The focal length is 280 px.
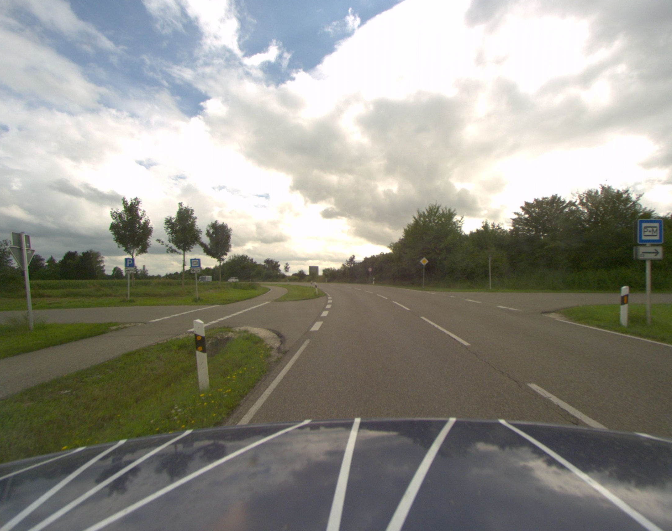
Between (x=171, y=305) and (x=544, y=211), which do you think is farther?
(x=544, y=211)

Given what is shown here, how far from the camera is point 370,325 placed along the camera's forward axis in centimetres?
903

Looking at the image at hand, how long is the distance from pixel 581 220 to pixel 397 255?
20895mm

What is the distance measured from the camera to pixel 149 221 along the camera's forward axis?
24.7m

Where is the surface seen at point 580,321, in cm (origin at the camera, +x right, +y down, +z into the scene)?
(720, 165, 759)

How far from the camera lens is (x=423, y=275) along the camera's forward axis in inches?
1448

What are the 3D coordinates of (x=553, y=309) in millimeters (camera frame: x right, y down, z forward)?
(8887, 1800, 10643)

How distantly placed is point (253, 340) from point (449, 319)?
6313 mm

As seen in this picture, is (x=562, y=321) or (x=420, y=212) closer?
(x=562, y=321)

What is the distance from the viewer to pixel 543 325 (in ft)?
24.9

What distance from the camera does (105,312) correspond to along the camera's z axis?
51.5 ft

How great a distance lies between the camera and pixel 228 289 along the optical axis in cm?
2995

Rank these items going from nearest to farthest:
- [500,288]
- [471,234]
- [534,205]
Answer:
[500,288], [534,205], [471,234]

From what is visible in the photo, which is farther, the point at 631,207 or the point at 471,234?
the point at 471,234

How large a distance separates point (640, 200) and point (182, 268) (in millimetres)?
34433

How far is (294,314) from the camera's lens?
13.0 m

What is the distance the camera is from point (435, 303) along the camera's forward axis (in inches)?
561

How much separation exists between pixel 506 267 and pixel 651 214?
1025 cm

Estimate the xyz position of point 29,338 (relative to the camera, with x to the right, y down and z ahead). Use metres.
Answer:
(-9.16, 2.22, 9.18)

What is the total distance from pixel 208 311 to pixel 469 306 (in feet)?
43.2

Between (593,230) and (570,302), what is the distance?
11.1 metres

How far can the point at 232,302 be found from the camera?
20.4m

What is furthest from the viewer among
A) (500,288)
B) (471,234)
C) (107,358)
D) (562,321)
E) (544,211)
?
(471,234)
